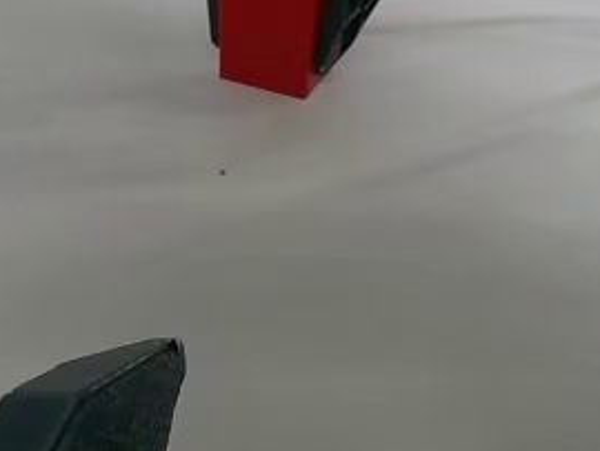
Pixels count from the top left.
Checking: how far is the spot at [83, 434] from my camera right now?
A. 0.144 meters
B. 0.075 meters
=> B
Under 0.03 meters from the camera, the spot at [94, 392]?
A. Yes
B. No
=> B
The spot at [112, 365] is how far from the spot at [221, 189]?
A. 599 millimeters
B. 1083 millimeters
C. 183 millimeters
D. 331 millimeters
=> C
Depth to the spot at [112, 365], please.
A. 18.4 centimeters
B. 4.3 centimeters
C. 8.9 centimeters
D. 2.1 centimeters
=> C
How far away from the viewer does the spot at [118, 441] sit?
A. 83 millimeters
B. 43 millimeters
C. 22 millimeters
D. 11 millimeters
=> A
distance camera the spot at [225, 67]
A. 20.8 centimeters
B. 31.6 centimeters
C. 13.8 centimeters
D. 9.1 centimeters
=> B
